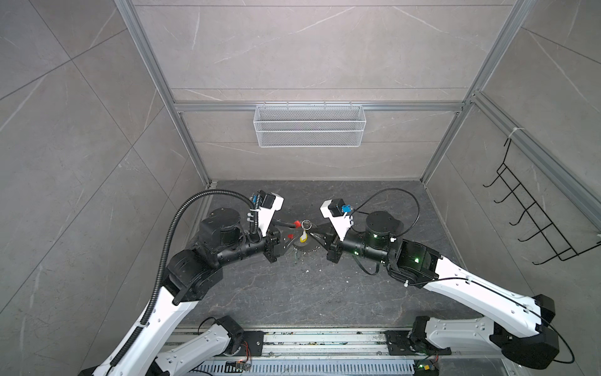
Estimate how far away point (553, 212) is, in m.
0.644
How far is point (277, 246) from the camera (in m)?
0.496
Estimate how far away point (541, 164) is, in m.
0.630
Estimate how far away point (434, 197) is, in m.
1.222
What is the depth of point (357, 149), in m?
1.123
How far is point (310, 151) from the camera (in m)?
1.132
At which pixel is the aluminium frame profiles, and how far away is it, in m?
(549, 151), 0.640 m
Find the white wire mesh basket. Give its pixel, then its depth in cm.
(341, 128), 90.0 cm
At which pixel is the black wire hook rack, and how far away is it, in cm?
(546, 228), 63.9 cm
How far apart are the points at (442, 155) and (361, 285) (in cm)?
74.5
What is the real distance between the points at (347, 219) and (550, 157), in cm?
60.9
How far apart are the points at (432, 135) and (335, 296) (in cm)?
83.8
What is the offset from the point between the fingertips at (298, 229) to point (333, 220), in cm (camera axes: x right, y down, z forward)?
7.9, -2.7, -6.4
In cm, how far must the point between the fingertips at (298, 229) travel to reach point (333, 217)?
11.0
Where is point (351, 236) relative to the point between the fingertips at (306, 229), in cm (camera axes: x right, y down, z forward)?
10.3, 0.6, -6.7
